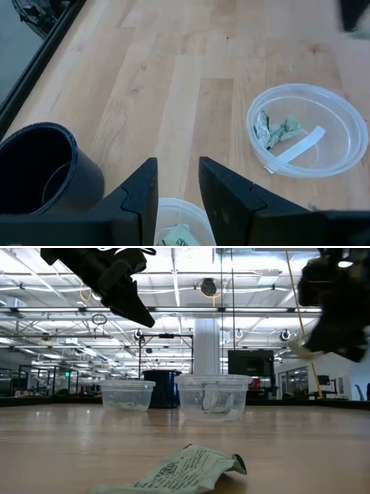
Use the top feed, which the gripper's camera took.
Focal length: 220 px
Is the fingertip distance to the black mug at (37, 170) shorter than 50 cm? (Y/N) Y
